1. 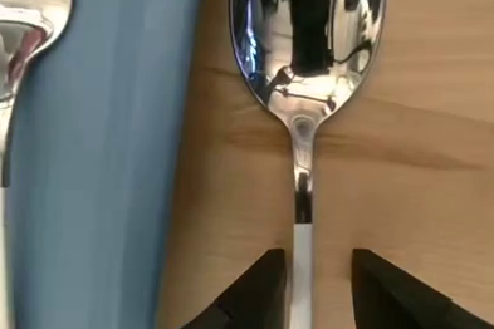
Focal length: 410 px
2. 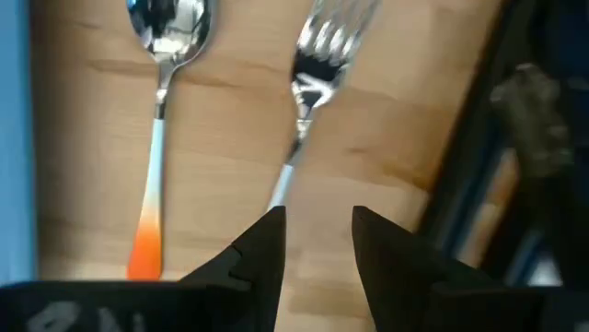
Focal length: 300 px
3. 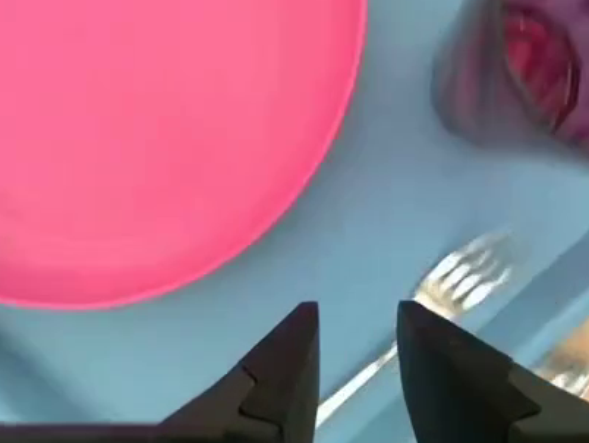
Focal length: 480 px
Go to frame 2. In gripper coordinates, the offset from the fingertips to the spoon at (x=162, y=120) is 0.078 m left, 0.025 m up and 0.053 m forward.
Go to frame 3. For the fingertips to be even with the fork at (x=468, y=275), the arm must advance 0.115 m.
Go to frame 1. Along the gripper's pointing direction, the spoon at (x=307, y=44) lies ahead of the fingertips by 0.008 m.
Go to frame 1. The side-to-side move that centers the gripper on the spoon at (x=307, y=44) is 0.005 m left.
